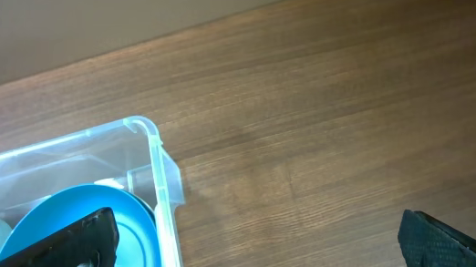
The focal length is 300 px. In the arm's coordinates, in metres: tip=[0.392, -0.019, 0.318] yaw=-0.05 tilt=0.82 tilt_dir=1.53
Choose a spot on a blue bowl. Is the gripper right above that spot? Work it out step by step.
Blue bowl: at (72, 203)
Spot straight below the gripper: (270, 234)
Error right in the image ≈ -0.249 m
Error up in the image ≈ 0.034 m
Image right, in the arm's axes = (cos(yaw), sin(yaw)) = (cos(-0.05), sin(-0.05)) = (0.999, -0.050)
Image up, in the arm's axes = (-sin(yaw), cos(yaw)) = (0.050, 0.999)
Move = error right * image right + error up * image up = -0.249 * (0.999, -0.050) + 0.034 * (0.050, 0.999) = (-0.247, 0.046) m
Goal = tip + move = (0.392, -0.019) + (-0.247, 0.046) = (0.145, 0.027) m
Length of the move = sqrt((-0.247)^2 + 0.046^2) = 0.251 m
Lined up (within 0.02 m)? 0.251 >= 0.02, so no
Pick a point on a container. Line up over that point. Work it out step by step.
Container: at (113, 156)
Spot straight below the gripper: (270, 234)
Error right in the image ≈ -0.198 m
Error up in the image ≈ 0.090 m
Image right, in the arm's axes = (cos(yaw), sin(yaw)) = (cos(-0.05), sin(-0.05)) = (0.999, -0.050)
Image up, in the arm's axes = (-sin(yaw), cos(yaw)) = (0.050, 0.999)
Move = error right * image right + error up * image up = -0.198 * (0.999, -0.050) + 0.090 * (0.050, 0.999) = (-0.193, 0.100) m
Goal = tip + move = (0.392, -0.019) + (-0.193, 0.100) = (0.199, 0.081) m
Length of the move = sqrt((-0.193)^2 + 0.100^2) = 0.217 m
Lined up before moving (within 0.02 m)? 0.217 >= 0.02, so no
